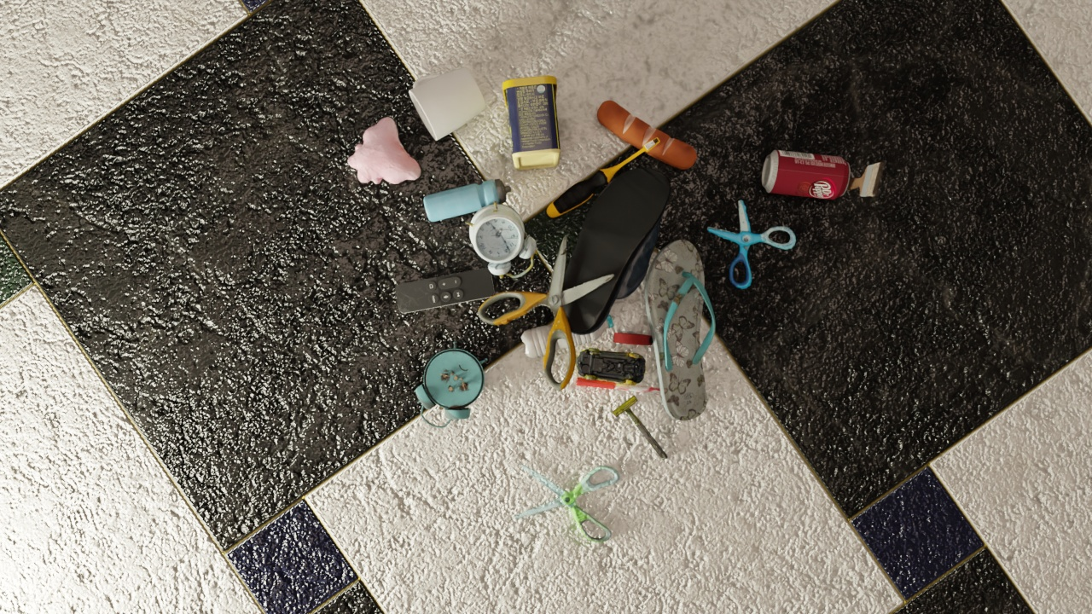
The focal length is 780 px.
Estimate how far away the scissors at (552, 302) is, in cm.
112.8
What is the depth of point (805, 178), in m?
1.124
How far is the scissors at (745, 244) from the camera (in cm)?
118.1
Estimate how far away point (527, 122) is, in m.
1.087
